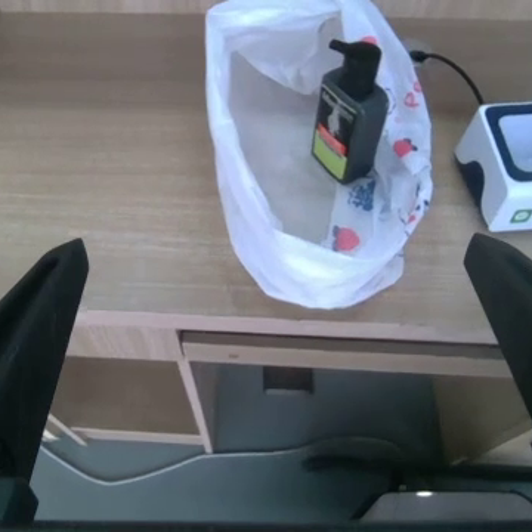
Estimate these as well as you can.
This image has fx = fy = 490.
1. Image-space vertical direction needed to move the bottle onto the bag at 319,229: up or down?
down
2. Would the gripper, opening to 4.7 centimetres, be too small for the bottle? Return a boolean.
true
